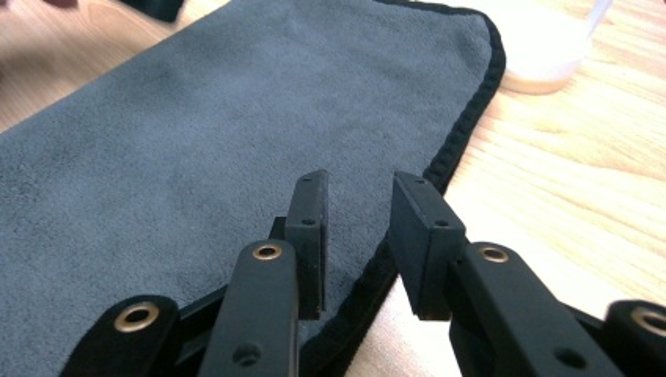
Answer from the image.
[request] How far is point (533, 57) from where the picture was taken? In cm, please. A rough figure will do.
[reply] Around 21 centimeters.
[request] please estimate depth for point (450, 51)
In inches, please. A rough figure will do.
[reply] 8 inches or so.
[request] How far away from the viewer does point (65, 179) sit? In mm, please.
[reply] About 153 millimeters from the camera.
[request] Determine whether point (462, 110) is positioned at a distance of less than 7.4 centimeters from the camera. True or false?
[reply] False.
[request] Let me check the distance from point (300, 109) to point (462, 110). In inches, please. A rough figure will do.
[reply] Roughly 3 inches in a straight line.
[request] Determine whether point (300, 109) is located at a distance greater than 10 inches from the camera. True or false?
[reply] False.
